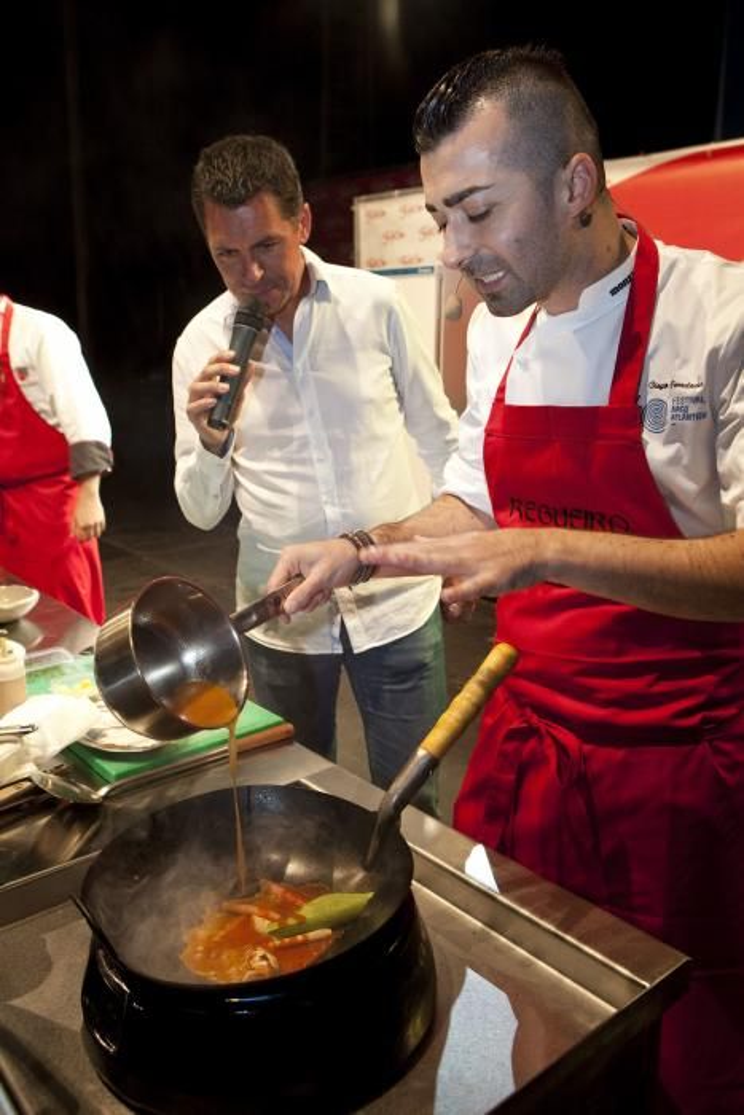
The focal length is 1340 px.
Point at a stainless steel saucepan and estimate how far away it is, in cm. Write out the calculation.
Pixel: (177, 658)
Edges: (107, 704), (301, 579)
Span in the image = √((301 − 107)² + (704 − 579)²) = 231 px
Real span ≈ 27.7 cm
Distance = focal length × real span ÷ span in the image = 1340 × 27.7 ÷ 231 = 160.7 cm
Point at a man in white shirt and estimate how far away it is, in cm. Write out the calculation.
Pixel: (313, 451)
Edges: (246, 136), (379, 781)
Span in the image = √((379 − 246)² + (781 − 136)²) = 659 px
Real span ≈ 112.1 cm
Distance = focal length × real span ÷ span in the image = 1340 × 112.1 ÷ 659 = 227.9 cm
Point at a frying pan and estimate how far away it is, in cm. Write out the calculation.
Pixel: (273, 841)
Edges: (91, 924), (515, 660)
Span in the image = √((515 − 91)² + (924 − 660)²) = 499 px
Real span ≈ 52.7 cm
Distance = focal length × real span ÷ span in the image = 1340 × 52.7 ÷ 499 = 141.5 cm
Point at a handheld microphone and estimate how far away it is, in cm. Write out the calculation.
Pixel: (241, 359)
Edges: (219, 429), (257, 298)
Span in the image = √((257 − 219)² + (429 − 298)²) = 136 px
Real span ≈ 19.7 cm
Distance = focal length × real span ÷ span in the image = 1340 × 19.7 ÷ 136 = 194.1 cm
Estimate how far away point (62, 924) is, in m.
1.416
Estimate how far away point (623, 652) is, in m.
1.656
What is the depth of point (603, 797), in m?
1.665
